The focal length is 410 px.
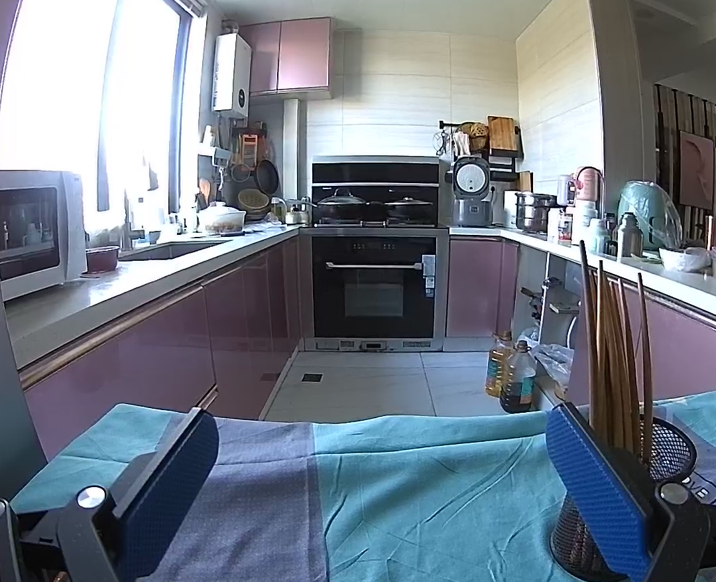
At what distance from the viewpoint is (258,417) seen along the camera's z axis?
159.3 centimetres

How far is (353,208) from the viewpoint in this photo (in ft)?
8.402

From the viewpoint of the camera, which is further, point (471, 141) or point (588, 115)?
point (471, 141)

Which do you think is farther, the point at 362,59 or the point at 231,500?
the point at 362,59

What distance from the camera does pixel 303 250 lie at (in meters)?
2.450

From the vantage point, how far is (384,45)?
2.648 meters

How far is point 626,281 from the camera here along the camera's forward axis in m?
1.037

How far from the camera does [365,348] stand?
2577 mm

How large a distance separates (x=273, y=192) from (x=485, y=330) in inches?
68.46

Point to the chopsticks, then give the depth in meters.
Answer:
(615,356), 0.248 meters

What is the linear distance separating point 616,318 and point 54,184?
3.084 feet

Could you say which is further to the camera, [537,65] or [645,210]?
[537,65]

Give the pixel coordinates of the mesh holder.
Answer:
(669, 454)

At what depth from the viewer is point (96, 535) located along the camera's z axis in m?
0.054

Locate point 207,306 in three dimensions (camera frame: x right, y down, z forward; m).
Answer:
(-0.434, 0.043, 1.126)

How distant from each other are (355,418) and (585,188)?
1.514 m

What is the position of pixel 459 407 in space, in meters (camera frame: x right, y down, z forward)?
(0.485, 0.561, 1.866)

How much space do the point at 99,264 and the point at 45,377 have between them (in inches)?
21.55

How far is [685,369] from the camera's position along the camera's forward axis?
733 millimetres
